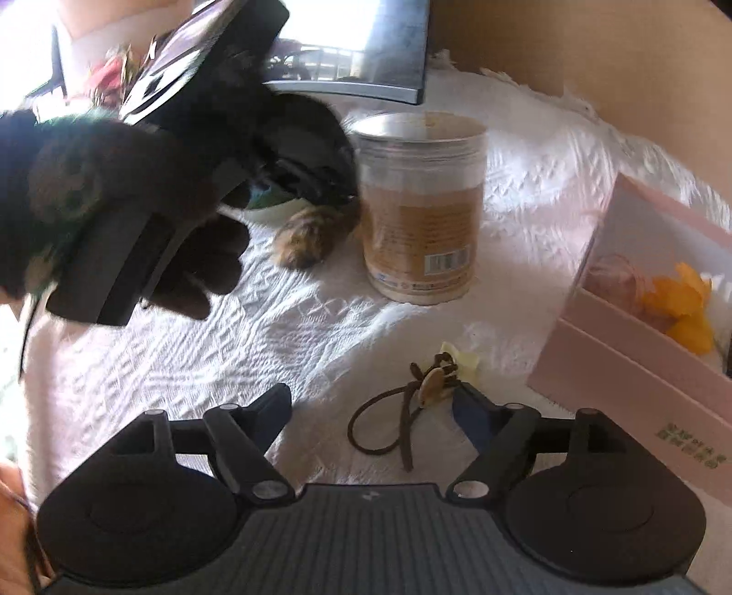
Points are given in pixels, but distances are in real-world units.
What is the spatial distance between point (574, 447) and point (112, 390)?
0.833 ft

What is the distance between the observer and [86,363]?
0.196 m

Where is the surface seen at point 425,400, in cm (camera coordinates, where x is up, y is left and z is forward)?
(-4.1, -2.6, 16.7)

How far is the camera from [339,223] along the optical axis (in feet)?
0.853

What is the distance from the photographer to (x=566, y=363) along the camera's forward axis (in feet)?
0.478

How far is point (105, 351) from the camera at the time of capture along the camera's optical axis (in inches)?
8.02

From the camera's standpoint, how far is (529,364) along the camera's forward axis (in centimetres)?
18.6

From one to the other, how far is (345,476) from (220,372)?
0.100 metres

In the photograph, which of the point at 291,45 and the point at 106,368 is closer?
the point at 106,368

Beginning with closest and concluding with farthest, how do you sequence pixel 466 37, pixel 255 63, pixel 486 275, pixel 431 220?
1. pixel 255 63
2. pixel 431 220
3. pixel 486 275
4. pixel 466 37

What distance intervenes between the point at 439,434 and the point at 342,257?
0.150 m

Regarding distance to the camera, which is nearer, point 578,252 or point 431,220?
point 431,220

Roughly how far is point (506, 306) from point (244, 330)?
175mm

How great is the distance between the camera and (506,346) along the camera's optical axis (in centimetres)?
19.8

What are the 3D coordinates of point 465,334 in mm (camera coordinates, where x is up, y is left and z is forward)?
(-10, -57, 204)

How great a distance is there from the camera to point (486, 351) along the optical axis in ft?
0.646

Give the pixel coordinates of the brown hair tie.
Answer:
(403, 412)

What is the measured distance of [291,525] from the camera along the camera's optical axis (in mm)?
48
